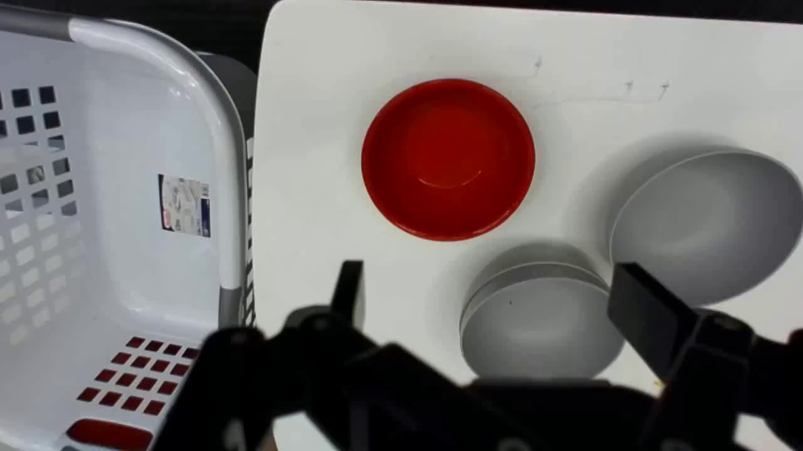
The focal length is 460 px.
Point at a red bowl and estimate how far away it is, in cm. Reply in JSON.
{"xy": [447, 146], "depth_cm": 48.2}
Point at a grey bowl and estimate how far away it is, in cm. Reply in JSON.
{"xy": [709, 221], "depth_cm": 49.3}
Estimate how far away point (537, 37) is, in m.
0.428
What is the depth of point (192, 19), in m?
1.197
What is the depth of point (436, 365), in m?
0.625
